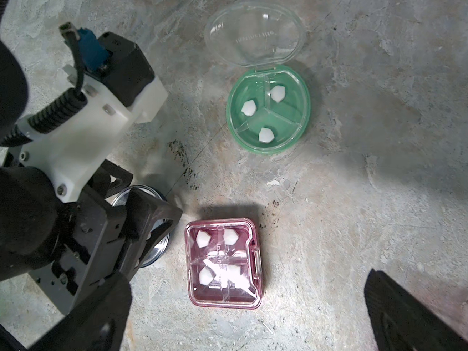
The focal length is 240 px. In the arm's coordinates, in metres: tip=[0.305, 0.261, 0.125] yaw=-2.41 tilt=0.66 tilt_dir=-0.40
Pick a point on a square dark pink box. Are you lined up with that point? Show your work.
Square dark pink box: pixel (223, 246)
Spot straight below the gripper: (285, 230)
Offset right in the image: about -0.052 m
Offset up in the image: about -0.014 m
Image right, in the arm's axes = (cos(yaw), sin(yaw)) = (cos(-2.41), sin(-2.41)) = (-0.744, -0.668)
Image up, in the arm's axes = (-sin(yaw), cos(yaw)) = (0.668, -0.744)
Move = offset right * image right + offset up * image up = -0.052 * (-0.744, -0.668) + (-0.014) * (0.668, -0.744) = (0.029, 0.045) m
New position = tip + move = (0.305, 0.261) + (0.029, 0.045) = (0.334, 0.306) m
Distance to move = sqrt(0.029^2 + 0.045^2) = 0.054 m
Lined up (within 0.02 m)? 0.054 >= 0.02, so no
